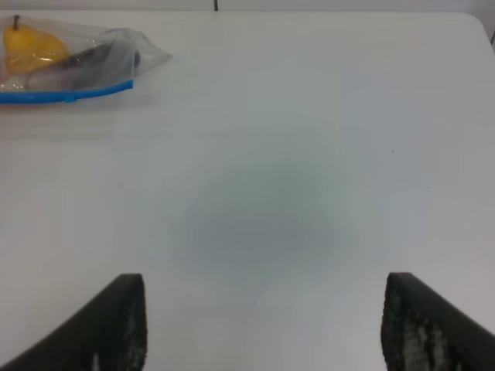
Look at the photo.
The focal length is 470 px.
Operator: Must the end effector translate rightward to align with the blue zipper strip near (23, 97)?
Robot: nope
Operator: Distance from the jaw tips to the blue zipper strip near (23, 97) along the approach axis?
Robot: 13.7in
